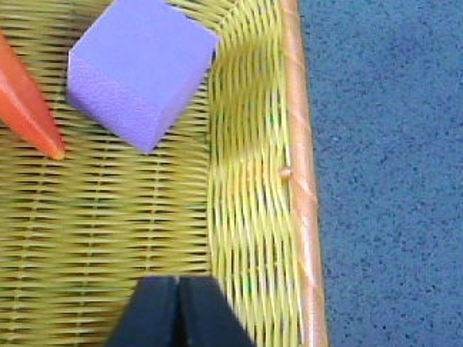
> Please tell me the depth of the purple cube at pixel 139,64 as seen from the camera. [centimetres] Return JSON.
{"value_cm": 37.2}
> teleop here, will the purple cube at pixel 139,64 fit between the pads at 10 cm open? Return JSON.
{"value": true}
